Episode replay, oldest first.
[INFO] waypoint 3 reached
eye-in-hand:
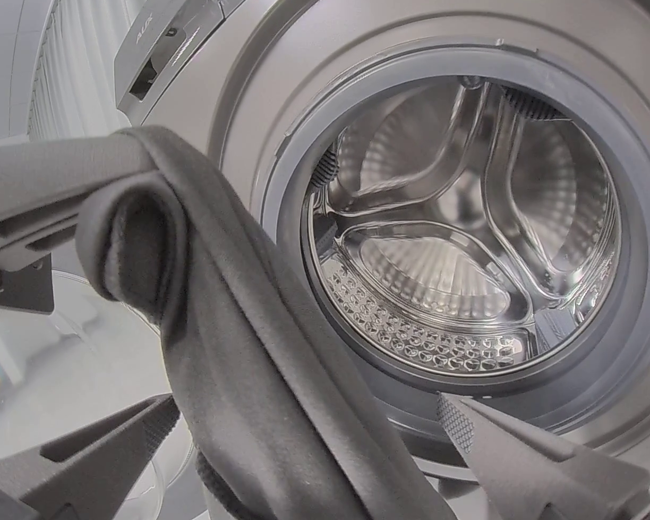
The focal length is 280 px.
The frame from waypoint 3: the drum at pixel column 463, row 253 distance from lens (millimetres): 458
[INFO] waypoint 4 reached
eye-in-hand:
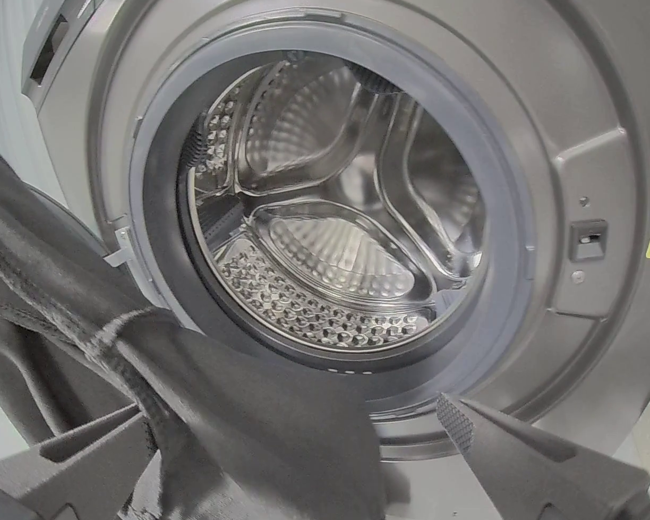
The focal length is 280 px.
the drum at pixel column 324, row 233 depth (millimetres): 520
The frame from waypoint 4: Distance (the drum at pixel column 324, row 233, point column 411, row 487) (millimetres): 424
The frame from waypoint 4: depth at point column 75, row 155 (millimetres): 222
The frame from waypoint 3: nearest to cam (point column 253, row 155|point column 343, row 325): point column 253, row 155
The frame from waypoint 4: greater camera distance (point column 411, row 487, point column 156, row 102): point column 411, row 487
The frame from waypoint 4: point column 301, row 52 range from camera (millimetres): 127
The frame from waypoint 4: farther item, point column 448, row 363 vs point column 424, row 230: point column 424, row 230
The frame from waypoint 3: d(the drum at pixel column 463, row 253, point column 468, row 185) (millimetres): 119
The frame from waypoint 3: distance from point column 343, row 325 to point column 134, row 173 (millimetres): 306
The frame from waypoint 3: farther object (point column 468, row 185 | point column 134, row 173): point column 468, row 185
